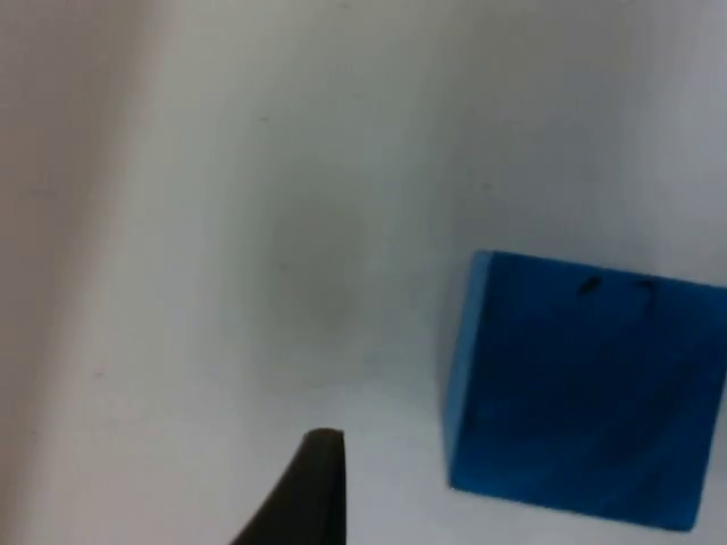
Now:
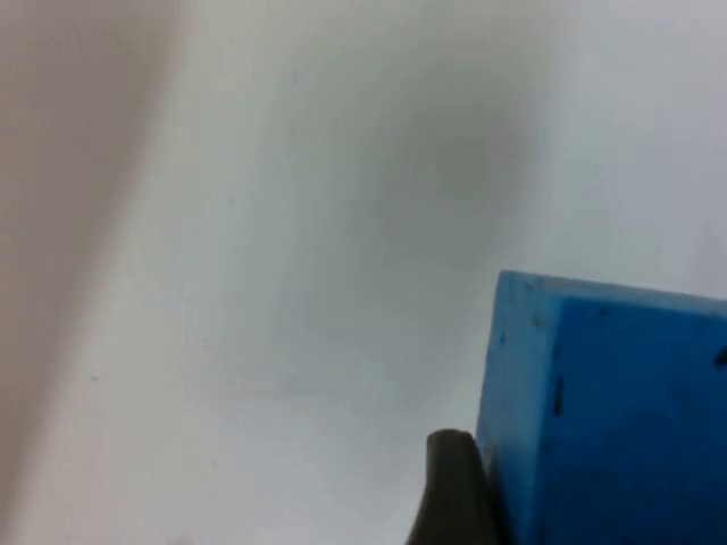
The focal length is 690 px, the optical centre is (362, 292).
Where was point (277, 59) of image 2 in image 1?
out of view
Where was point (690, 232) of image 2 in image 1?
out of view
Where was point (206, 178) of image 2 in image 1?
[225, 90]
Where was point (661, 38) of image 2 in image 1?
out of view
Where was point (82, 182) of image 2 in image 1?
[60, 110]
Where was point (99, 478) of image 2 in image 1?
[131, 500]
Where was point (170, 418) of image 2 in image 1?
[213, 419]
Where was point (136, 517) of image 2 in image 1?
out of view
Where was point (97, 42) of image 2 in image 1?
out of view
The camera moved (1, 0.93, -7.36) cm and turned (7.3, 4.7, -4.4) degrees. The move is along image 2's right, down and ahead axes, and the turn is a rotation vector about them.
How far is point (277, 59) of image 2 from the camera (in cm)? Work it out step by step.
Same point in image 1: out of view, so can't triangulate
Depth ~ 26.8 cm
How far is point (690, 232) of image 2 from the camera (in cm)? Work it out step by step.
Same point in image 1: out of view, so can't triangulate
Depth ~ 26.5 cm
